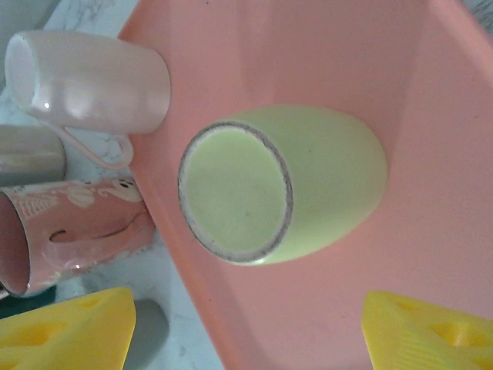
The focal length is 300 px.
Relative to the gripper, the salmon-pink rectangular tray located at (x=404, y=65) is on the right.
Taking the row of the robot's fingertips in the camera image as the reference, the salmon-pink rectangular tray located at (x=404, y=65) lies above it.
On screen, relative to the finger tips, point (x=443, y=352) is lower.
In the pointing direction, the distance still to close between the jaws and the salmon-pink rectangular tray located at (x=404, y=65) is 4.4 inches.
